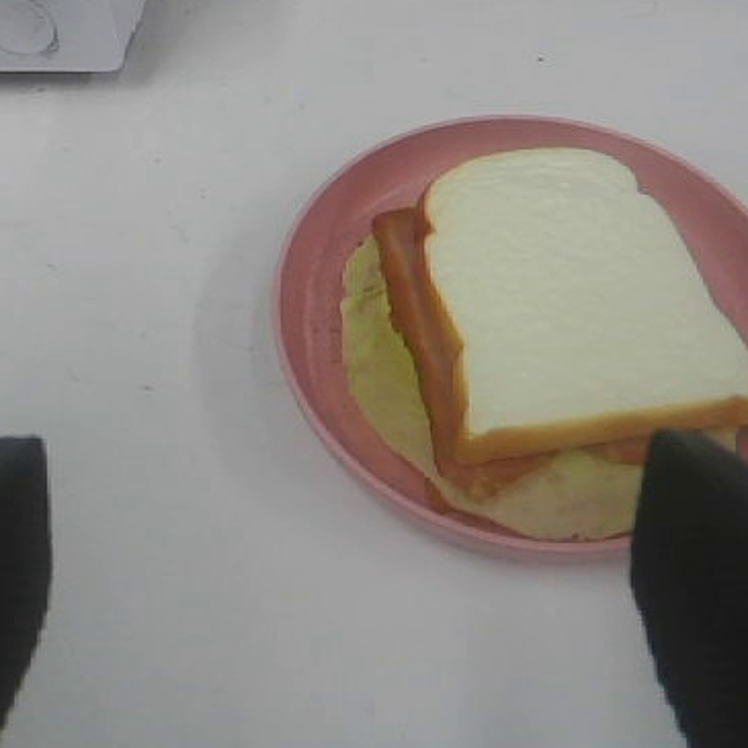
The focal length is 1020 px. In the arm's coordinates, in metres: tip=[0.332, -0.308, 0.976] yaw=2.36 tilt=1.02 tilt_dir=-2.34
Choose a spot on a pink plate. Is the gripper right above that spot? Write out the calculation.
Pink plate: at (343, 228)
Spot straight below the gripper: below the picture
Offset right in the picture ≈ 0.004 m
Offset up in the picture ≈ 0.229 m
Picture right, in the arm's axes = (cos(yaw), sin(yaw)) = (cos(2.36), sin(2.36)) = (-0.710, 0.704)
Picture up, in the arm's axes = (-sin(yaw), cos(yaw)) = (-0.704, -0.710)
Move = offset right × picture right + offset up × picture up = 0.004 × (-0.710, 0.704) + 0.229 × (-0.704, -0.710) = (-0.164, -0.160) m
New position = tip + move = (0.332, -0.308) + (-0.164, -0.160) = (0.168, -0.468) m
Length of the move = √((-0.164)² + (-0.160)²) = 0.229 m
Lined up (within 0.02 m)? 0.229 ≥ 0.02, so no
